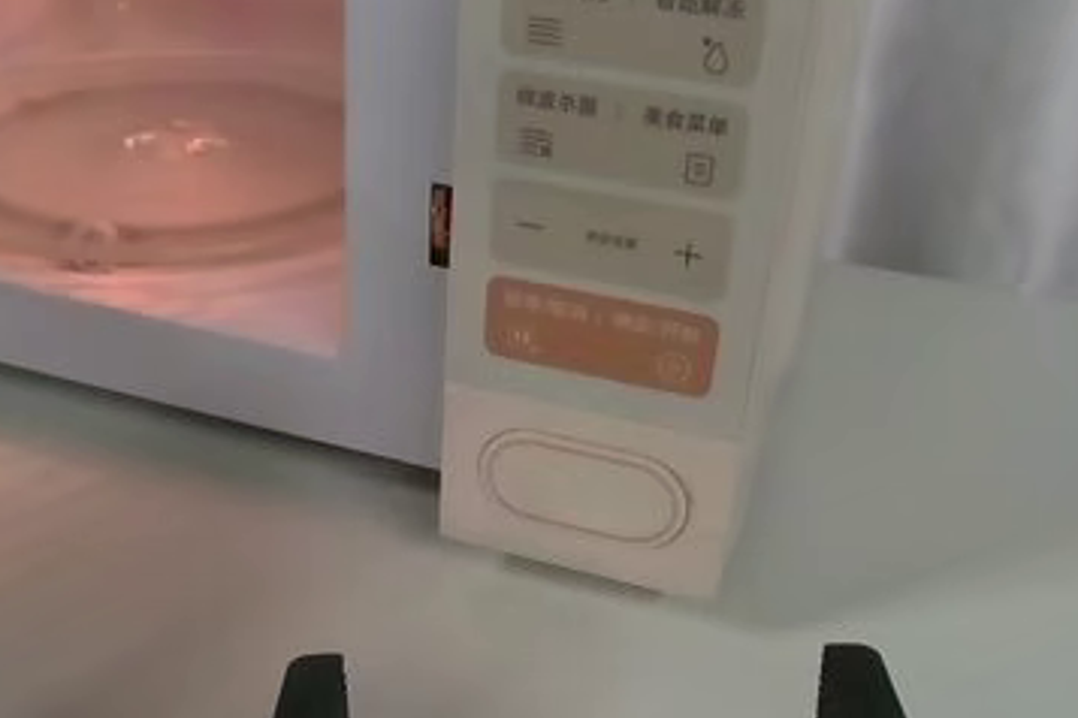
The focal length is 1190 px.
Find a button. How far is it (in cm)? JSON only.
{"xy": [560, 481], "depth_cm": 31.6}
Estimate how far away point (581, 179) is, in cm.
27.8
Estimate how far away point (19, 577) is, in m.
0.329
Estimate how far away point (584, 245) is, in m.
0.284
